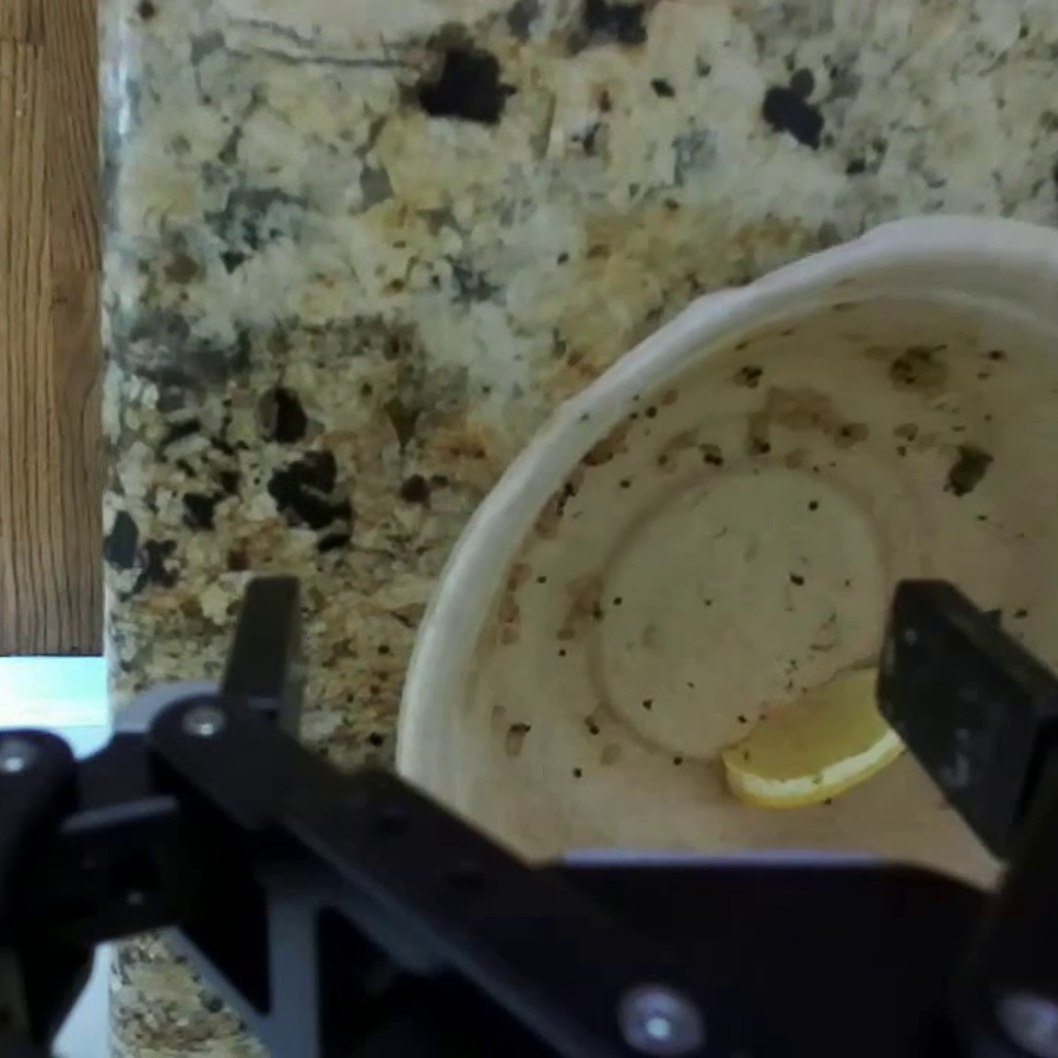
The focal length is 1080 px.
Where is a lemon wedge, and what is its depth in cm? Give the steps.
Location: (810, 747)
Opposite edges: (788, 704), (837, 796)
Apparent size = √((837 − 788)² + (796 − 704)²) = 104 px
Real size ≈ 2.7 cm
Depth = focal length × real size / apparent size = 1080 × 2.7 / 104 = 28.0 cm
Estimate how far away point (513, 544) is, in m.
0.21
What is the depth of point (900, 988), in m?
0.08
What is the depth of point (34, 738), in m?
0.11
